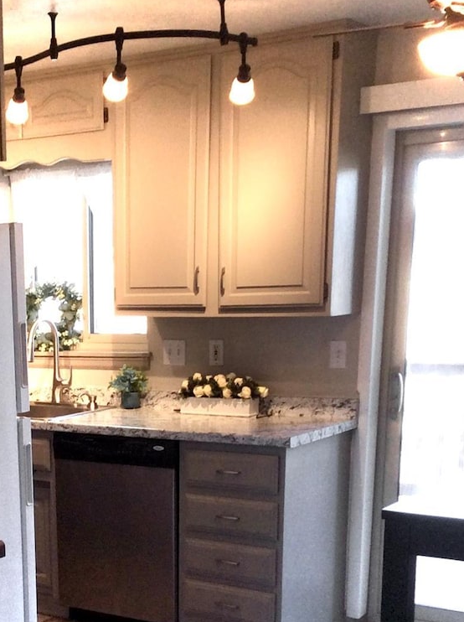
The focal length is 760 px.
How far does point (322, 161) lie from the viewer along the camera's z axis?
10.3 feet

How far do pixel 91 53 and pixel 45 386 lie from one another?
68.3 inches

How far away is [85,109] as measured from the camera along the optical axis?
373 centimetres

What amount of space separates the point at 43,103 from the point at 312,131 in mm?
1496

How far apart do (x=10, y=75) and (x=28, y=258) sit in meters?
1.01

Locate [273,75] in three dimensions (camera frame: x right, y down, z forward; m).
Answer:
(0.18, -1.00, 3.22)

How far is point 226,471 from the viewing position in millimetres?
3021

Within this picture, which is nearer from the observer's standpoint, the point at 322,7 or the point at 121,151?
the point at 322,7

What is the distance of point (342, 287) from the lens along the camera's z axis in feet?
10.6

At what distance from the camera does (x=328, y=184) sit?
10.3 feet

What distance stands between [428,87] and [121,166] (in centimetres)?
141

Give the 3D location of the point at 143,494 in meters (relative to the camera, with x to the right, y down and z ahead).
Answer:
(-0.37, 0.76, 3.17)

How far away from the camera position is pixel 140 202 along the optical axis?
352 centimetres

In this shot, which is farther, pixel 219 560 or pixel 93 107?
pixel 93 107

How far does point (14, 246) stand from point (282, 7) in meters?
1.40

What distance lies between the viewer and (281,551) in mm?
2931

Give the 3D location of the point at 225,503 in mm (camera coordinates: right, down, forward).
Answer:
(-25, 762, 3030)

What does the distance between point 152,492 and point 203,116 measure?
64.2 inches

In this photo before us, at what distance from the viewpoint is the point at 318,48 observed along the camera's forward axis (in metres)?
3.12

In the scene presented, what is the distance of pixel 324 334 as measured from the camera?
345 cm
